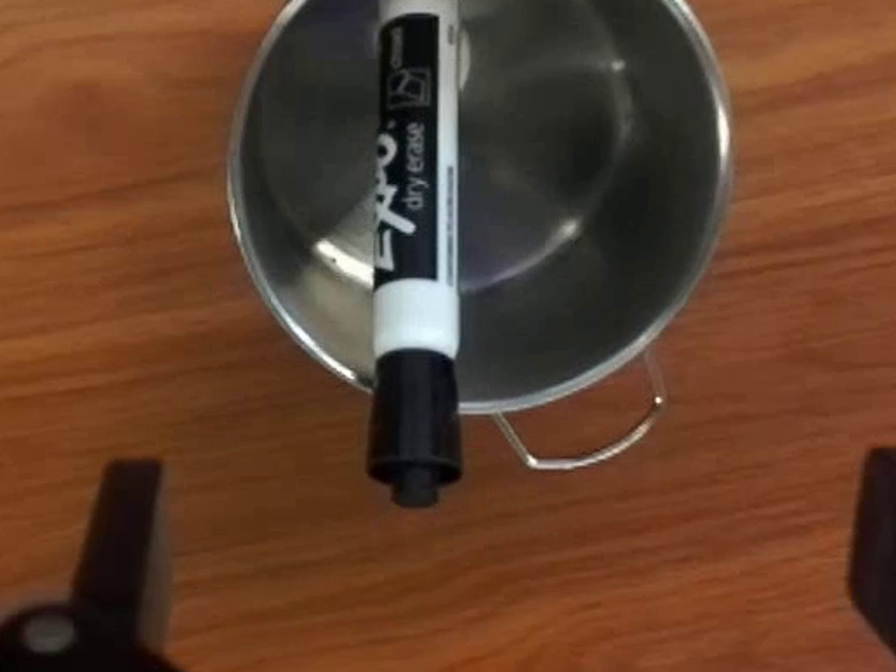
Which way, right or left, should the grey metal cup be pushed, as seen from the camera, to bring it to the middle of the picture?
Left
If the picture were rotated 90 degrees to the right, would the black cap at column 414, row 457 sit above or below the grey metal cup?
Above
